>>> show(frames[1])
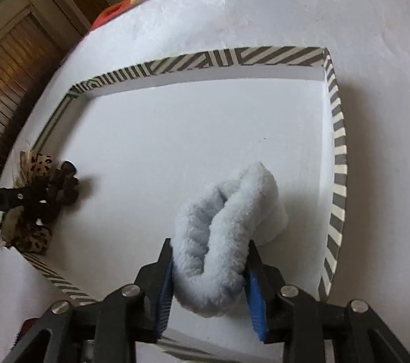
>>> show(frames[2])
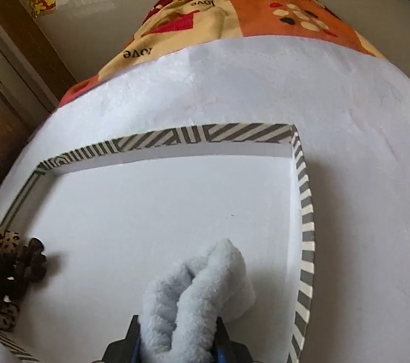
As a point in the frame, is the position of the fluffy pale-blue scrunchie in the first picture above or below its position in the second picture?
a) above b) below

a

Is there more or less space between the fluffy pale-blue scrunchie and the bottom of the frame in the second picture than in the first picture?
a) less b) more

a

